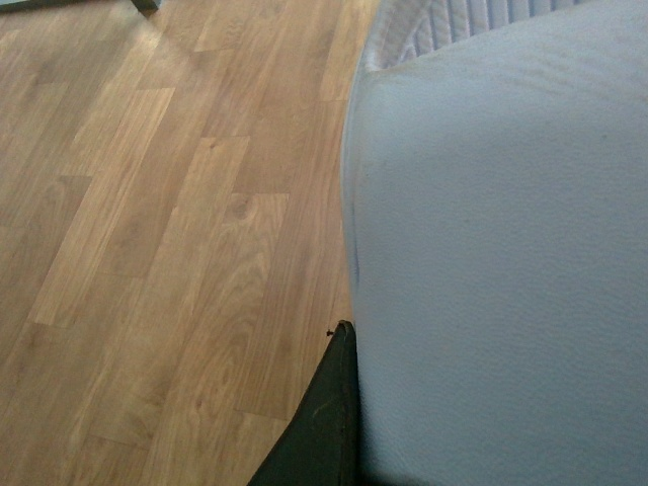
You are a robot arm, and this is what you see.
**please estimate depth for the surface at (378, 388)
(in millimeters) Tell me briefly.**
Roughly 72 millimetres from the viewpoint.

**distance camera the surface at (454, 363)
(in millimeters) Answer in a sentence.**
The camera is 71 millimetres from the surface at (454, 363).

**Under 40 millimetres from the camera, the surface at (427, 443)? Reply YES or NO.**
NO

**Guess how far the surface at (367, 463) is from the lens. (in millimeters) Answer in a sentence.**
It's about 71 millimetres away.

